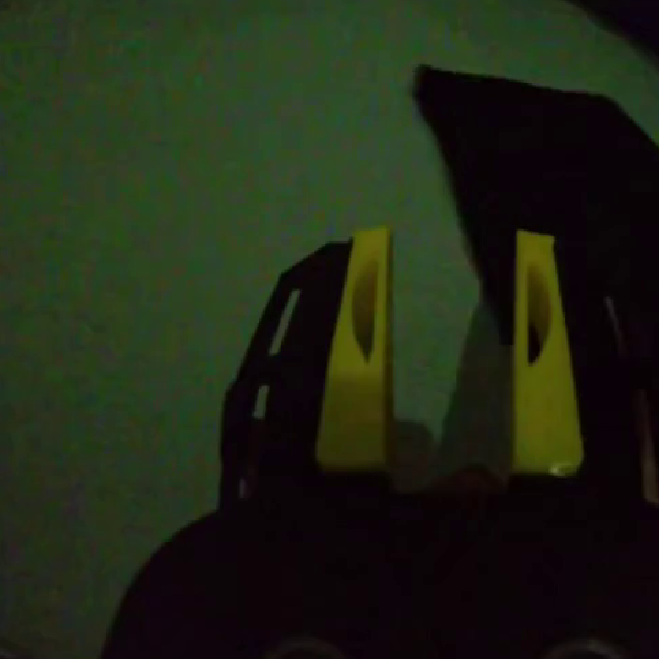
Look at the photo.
[request] Okay, the spot at column 168, row 149 versus the spot at column 291, row 22: which one's closer to the camera? Answer in a sentence.
[reply] Of the spot at column 291, row 22 and the spot at column 168, row 149, the one nearer the lens is the spot at column 168, row 149.
[request] The spot at column 194, row 11 — depth? Answer in a sentence.
[reply] From the lens, the spot at column 194, row 11 is about 51.3 cm away.
[request] Quick one: depth of the spot at column 272, row 49? Answer in a sentence.
[reply] The spot at column 272, row 49 has a depth from the camera of 44.0 cm.
[request] How far away does the spot at column 179, row 33 sit from the point where this was shot? Answer in a sentence.
[reply] Along the camera's viewing axis, the spot at column 179, row 33 is 47.6 cm out.
